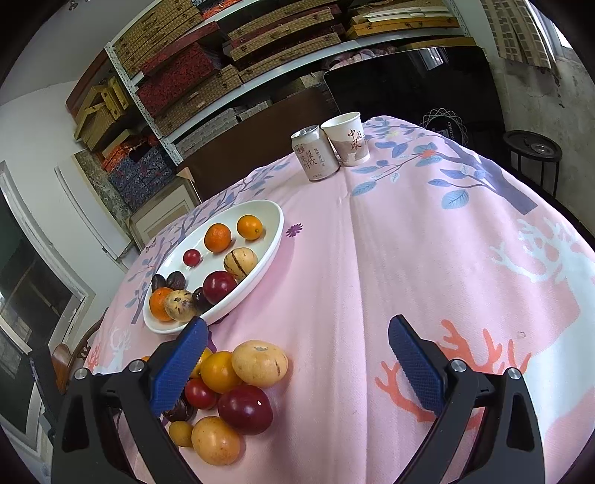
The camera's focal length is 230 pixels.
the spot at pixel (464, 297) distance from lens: 13.5 cm
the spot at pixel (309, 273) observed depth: 23.9 cm
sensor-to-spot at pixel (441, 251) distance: 16.9 cm
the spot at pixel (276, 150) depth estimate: 108.2 cm
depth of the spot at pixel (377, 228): 23.2 cm
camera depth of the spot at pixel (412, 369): 7.8 cm
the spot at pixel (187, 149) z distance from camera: 111.3 cm
